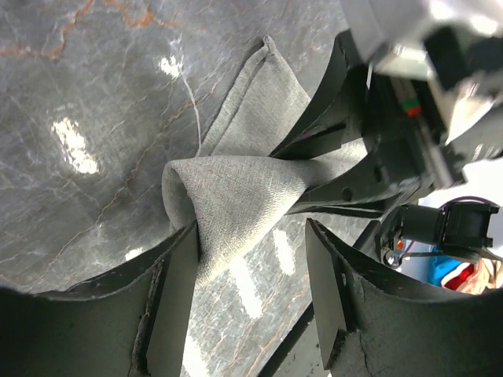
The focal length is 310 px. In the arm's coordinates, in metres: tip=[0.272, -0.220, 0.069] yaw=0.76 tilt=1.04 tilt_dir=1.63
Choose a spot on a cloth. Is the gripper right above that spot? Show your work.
Cloth: pixel (238, 190)
Where the gripper would land: (231, 222)
Gap right in the picture ≈ 0.009 m
Gap up in the picture ≈ 0.015 m
Picture right, in the arm's axes = (cos(yaw), sin(yaw)) = (cos(0.76), sin(0.76)) = (0.725, 0.689)
Picture up, in the arm's axes = (-sin(yaw), cos(yaw)) = (-0.689, 0.725)
Move = gap right · picture right + gap up · picture up = 0.009 · (0.725, 0.689) + 0.015 · (-0.689, 0.725) = (-0.004, 0.017) m
New position = tip + move = (0.272, -0.220) + (-0.004, 0.017) = (0.268, -0.203) m
Length of the move = √((-0.004)² + 0.017²) = 0.017 m
Lined up (within 0.02 m)? 0.017 < 0.02, so yes
